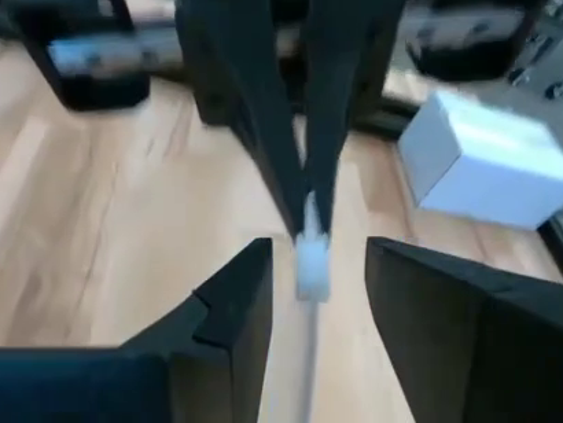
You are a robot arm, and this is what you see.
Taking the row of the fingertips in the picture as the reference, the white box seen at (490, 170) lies above it.
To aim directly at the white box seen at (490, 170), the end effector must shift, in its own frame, down.
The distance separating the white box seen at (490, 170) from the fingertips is 0.38 m.
